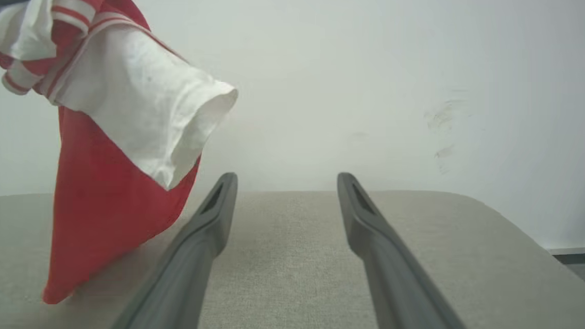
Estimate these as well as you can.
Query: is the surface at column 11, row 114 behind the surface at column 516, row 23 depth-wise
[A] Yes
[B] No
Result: A
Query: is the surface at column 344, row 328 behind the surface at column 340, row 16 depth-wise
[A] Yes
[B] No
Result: B
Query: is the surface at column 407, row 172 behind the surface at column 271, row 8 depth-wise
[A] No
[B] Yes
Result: B
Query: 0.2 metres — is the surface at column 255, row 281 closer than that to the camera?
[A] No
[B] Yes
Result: A
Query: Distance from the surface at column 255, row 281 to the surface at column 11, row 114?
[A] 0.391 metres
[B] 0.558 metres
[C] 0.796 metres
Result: C
